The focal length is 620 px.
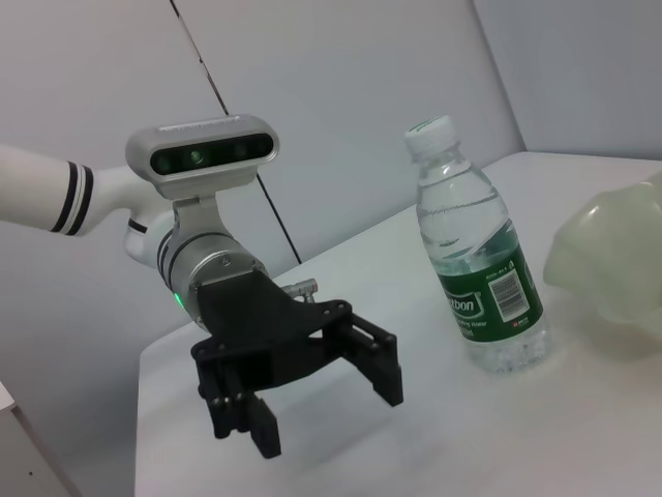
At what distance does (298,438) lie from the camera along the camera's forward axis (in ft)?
1.537

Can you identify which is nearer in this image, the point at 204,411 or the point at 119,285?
the point at 204,411

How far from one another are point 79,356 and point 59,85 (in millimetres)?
330

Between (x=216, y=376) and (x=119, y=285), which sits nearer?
(x=216, y=376)

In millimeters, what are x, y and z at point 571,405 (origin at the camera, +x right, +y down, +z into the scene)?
(140, 93, 379)

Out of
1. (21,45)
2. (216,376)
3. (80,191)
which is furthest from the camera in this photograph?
(21,45)

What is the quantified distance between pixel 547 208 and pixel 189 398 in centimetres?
42.0

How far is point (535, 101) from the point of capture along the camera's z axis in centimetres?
83.2

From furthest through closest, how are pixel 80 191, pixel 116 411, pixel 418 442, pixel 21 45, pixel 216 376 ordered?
pixel 116 411, pixel 21 45, pixel 80 191, pixel 418 442, pixel 216 376

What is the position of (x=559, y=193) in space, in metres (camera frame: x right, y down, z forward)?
(0.247, -0.064, 0.703)

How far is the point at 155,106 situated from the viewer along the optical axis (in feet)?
2.532

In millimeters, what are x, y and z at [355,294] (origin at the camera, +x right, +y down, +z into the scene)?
(19, 48, 680)

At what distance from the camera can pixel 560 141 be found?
32.62 inches

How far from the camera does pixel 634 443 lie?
332 mm

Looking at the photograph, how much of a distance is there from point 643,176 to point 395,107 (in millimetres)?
338

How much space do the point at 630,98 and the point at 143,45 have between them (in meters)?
0.558

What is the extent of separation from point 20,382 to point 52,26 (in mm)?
426

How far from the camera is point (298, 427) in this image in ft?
1.588

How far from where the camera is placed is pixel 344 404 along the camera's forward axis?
487mm

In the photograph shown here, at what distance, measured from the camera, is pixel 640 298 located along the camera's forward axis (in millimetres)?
438

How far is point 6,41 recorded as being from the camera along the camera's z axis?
0.706 metres

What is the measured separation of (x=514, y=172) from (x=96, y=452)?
2.168ft

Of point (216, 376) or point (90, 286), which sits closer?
point (216, 376)
